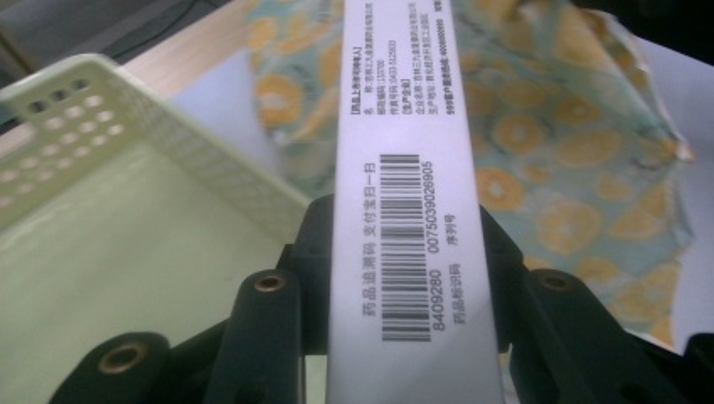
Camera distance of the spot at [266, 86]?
35.9 cm
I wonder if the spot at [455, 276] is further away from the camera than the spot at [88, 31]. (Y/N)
N
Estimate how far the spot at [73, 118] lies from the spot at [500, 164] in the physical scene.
34.7 cm
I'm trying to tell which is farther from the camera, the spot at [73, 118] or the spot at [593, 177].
The spot at [593, 177]
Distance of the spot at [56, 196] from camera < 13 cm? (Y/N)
N
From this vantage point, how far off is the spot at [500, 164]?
32.6 cm
